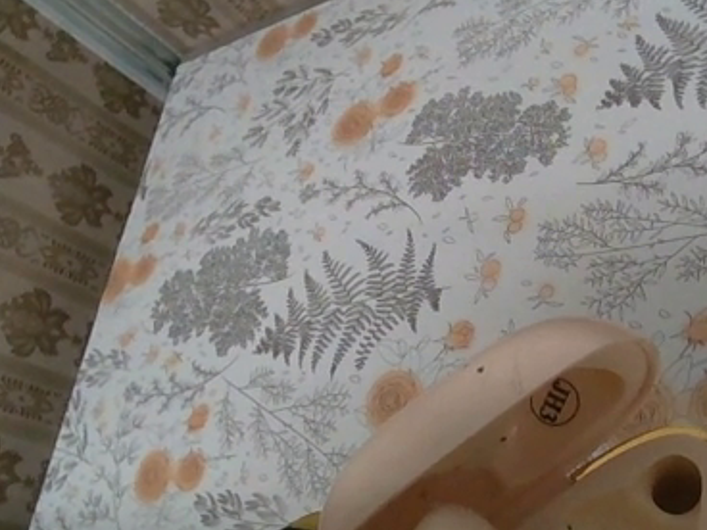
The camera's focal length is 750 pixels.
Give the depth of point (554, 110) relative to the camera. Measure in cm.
47.0 cm
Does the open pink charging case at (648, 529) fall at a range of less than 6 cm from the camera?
No
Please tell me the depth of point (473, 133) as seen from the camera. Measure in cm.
50.6 cm
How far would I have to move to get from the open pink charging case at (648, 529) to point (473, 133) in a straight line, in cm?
43.0 cm
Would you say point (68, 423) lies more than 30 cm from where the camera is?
Yes
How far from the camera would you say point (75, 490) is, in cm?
61.3 cm
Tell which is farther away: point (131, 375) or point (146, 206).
Point (146, 206)
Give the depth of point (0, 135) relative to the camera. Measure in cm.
74.2 cm
